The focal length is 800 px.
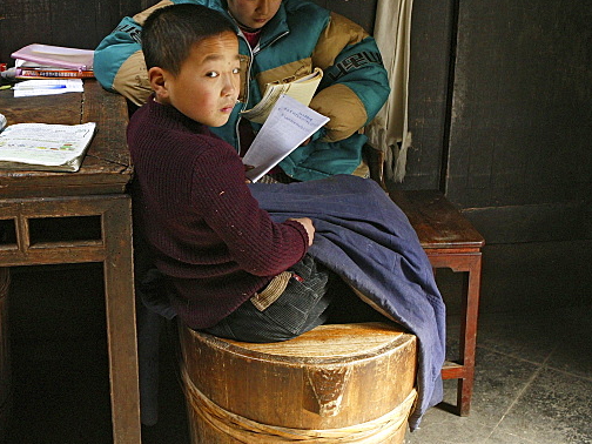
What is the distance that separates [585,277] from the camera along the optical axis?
149 inches

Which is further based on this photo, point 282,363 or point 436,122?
point 436,122

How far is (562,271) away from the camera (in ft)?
12.3

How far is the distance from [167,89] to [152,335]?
0.85m

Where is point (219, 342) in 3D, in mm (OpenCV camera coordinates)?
(-196, 303, 2043)

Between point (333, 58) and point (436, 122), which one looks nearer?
point (333, 58)

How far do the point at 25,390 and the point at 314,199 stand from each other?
1.39 meters

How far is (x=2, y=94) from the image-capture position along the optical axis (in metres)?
2.58

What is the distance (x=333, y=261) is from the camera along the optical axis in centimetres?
209

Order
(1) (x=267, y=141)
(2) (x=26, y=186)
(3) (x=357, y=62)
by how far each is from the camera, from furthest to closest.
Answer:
(3) (x=357, y=62), (1) (x=267, y=141), (2) (x=26, y=186)

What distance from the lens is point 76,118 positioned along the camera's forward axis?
2.33 m

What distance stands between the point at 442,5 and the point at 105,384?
1957 millimetres

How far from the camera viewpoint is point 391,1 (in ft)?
10.1

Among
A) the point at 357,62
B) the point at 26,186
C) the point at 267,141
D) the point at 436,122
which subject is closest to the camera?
the point at 26,186

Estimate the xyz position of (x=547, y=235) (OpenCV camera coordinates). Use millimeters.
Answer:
(1075, 52, 3686)

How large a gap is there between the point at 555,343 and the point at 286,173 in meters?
1.46

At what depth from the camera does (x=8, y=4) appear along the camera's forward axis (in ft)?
9.20

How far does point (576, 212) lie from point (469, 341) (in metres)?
1.08

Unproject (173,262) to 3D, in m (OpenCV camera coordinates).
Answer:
(-0.32, 0.11, 2.08)

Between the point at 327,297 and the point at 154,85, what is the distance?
0.71 metres

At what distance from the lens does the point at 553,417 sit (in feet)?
9.83

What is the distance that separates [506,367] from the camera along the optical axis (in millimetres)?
3296

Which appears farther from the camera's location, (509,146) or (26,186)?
(509,146)
